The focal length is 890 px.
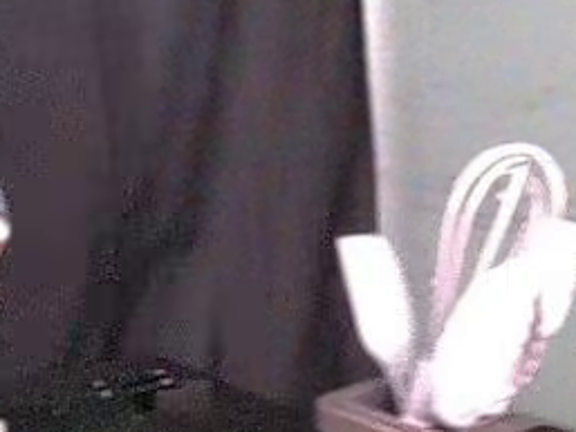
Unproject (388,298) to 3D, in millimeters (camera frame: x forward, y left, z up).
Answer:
(409, -47, -39)

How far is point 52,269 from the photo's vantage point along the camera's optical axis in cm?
90.3

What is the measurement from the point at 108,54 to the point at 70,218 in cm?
16.8

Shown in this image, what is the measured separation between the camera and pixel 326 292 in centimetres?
104.6

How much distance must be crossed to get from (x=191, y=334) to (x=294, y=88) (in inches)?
11.90

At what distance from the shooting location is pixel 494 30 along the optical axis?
95.1cm

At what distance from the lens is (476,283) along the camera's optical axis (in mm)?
342

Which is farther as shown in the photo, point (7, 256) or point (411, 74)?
point (411, 74)

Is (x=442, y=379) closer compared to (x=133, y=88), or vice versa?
(x=442, y=379)

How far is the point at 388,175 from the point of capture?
42.41 inches

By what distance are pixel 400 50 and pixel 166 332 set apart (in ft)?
1.386

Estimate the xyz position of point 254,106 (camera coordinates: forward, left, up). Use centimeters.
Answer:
(99.8, 3.7, 11.9)

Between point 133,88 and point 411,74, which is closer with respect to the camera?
point 133,88

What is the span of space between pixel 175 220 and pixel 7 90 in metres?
0.229

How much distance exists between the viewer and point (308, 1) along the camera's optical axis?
0.992m

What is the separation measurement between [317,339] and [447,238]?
0.694 meters

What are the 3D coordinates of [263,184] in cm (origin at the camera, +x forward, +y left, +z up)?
(100.9, 2.7, 3.3)

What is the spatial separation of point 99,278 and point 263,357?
21.8 centimetres

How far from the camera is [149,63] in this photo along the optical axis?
0.940 metres

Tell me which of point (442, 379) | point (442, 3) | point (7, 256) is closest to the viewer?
point (442, 379)

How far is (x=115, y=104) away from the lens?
3.021ft

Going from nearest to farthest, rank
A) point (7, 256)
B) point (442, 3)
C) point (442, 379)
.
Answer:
point (442, 379) → point (7, 256) → point (442, 3)

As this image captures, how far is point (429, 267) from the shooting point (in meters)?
1.057
